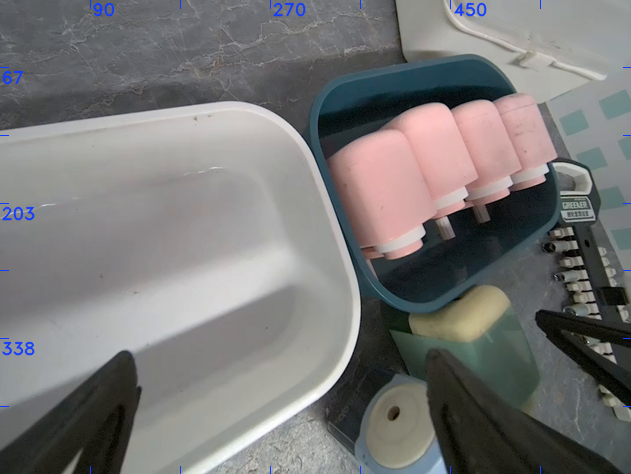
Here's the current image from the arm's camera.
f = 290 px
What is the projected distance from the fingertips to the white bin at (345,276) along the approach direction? About 3.0 in
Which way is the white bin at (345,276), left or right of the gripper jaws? Right
